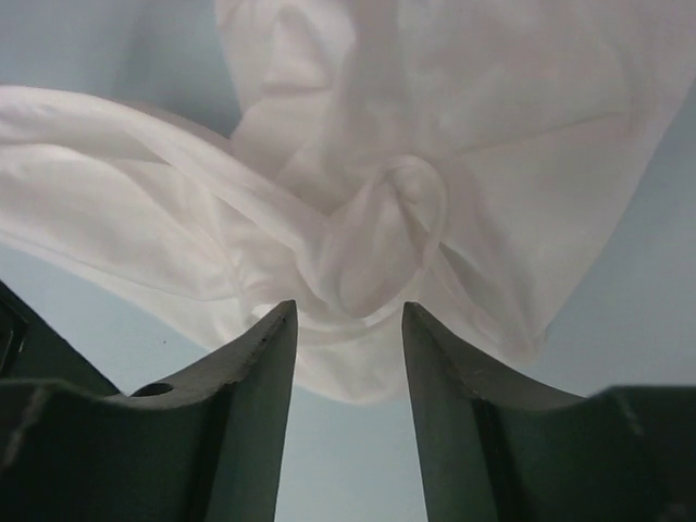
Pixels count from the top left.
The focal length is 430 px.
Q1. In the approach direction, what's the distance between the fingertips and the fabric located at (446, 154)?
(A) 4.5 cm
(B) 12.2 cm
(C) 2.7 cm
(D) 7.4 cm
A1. D

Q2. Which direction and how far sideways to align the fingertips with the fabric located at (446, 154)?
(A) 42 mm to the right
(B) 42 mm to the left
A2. A

